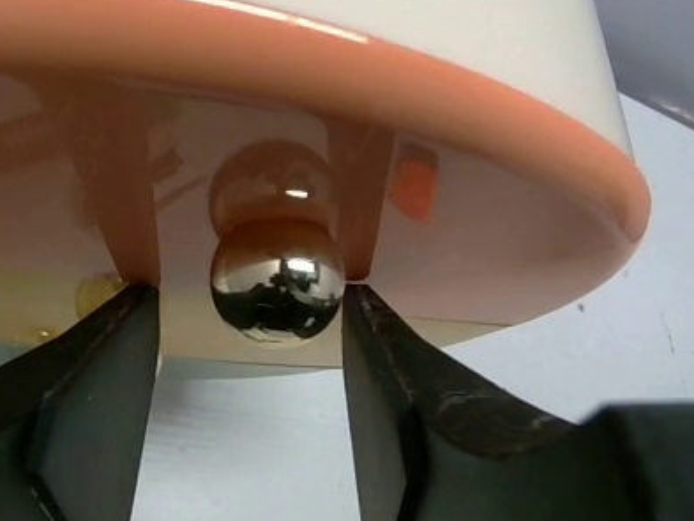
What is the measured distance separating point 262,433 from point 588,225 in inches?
9.81

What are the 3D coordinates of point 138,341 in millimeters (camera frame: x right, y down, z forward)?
(-39, 15, 126)

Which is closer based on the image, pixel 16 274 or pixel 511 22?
pixel 511 22

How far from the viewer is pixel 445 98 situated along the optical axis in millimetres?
93

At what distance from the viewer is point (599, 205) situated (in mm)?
122

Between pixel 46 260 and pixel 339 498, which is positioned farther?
pixel 339 498

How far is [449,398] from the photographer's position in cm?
8.7

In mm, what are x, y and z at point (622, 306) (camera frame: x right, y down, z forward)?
(212, 35, 564)

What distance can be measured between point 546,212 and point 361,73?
0.050 metres

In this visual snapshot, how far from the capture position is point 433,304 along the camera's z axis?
17.5 centimetres

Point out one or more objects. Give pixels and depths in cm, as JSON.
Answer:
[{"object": "knob", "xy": [278, 279], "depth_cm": 11.9}]

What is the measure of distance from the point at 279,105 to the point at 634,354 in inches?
20.80

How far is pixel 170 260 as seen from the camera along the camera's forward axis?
0.140 m

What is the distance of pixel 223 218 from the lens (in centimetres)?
12.0

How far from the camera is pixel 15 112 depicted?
83 mm

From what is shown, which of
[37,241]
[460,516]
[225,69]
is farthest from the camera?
[37,241]

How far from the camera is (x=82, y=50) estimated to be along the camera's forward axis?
0.074 metres
